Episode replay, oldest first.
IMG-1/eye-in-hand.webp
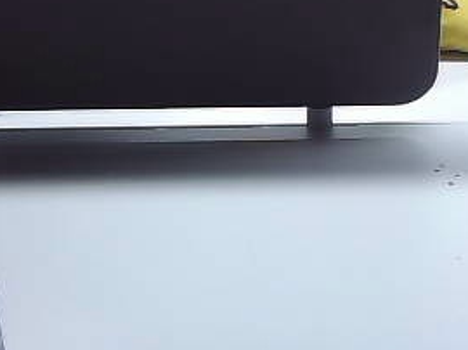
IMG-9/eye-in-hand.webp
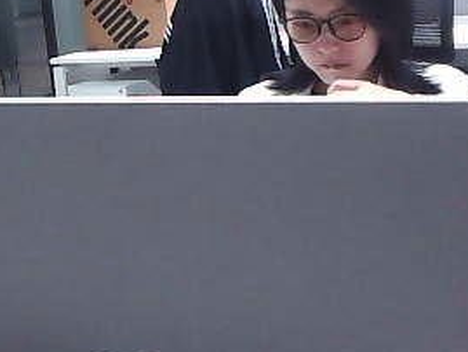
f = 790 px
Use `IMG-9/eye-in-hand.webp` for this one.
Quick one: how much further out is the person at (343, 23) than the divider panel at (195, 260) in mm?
569 millimeters
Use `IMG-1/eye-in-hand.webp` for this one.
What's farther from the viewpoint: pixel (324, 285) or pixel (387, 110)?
pixel (387, 110)
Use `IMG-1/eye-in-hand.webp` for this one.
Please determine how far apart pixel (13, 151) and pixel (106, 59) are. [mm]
107 millimeters
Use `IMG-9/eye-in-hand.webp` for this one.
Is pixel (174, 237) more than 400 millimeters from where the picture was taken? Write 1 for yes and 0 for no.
1
